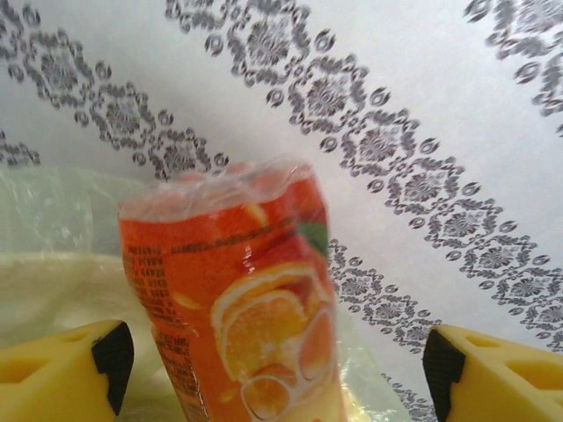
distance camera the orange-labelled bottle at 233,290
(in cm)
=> 8.1 centimetres
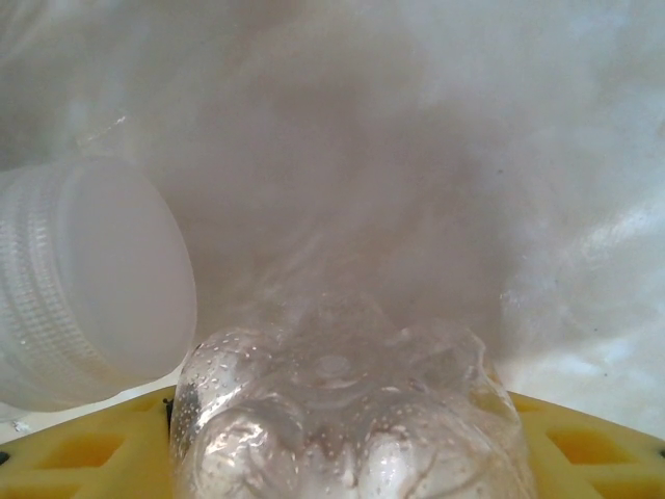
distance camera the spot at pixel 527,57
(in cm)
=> 8.3 centimetres
